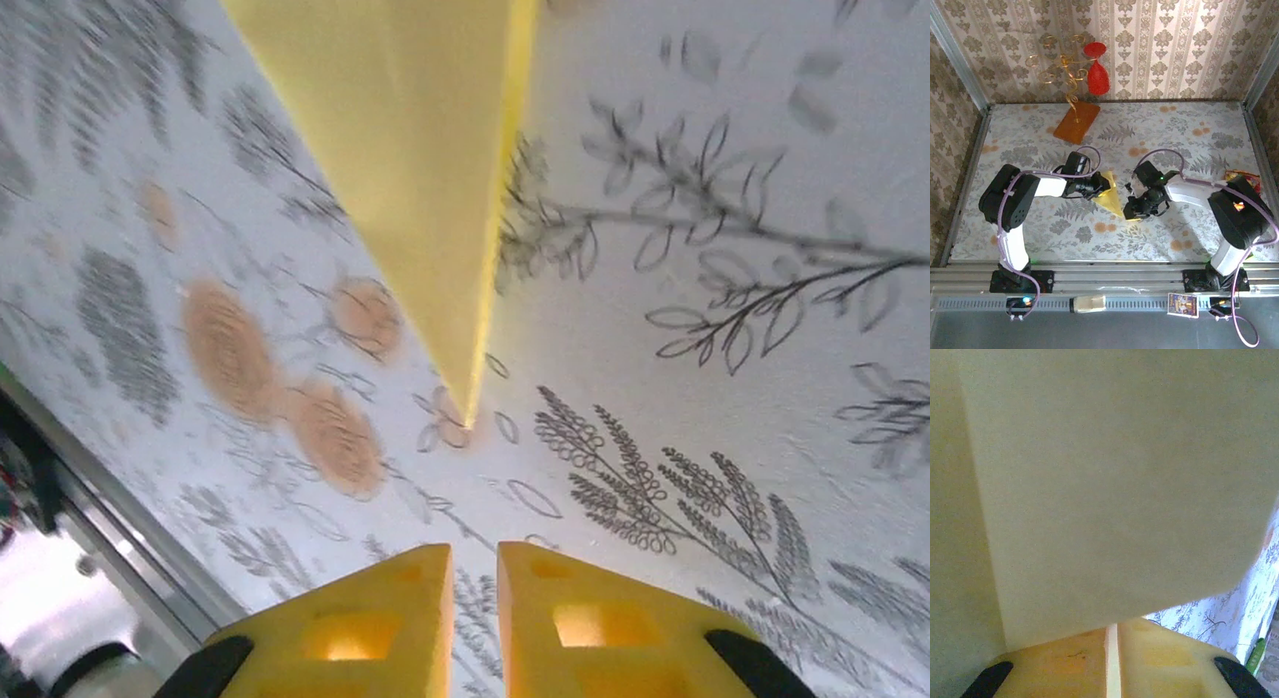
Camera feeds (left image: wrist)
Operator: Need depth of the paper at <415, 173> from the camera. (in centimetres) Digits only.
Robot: 9.7
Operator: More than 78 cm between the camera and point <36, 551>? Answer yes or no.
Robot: No.
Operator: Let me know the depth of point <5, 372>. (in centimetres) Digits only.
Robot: 29.1
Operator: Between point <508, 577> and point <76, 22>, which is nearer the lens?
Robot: point <508, 577>
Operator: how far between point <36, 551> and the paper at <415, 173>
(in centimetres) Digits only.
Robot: 37.8
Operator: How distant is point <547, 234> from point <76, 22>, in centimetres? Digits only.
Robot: 13.6
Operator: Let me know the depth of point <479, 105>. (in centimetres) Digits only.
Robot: 8.5
